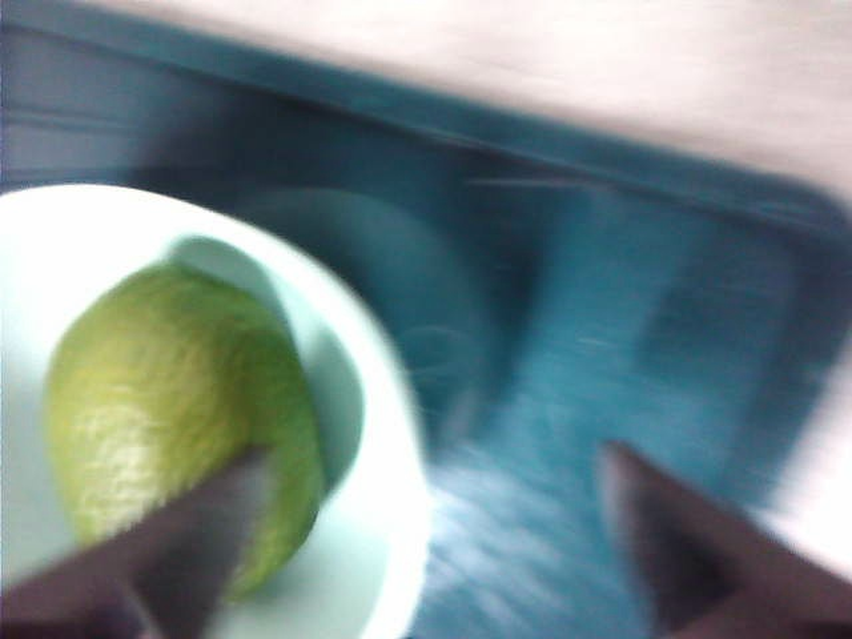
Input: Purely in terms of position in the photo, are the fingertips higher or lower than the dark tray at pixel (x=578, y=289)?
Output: Lower
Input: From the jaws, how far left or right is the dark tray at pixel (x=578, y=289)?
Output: Right by 35 mm
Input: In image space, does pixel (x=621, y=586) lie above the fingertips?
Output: No
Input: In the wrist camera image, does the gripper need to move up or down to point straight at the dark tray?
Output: Up
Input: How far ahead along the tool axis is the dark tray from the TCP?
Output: 39 mm
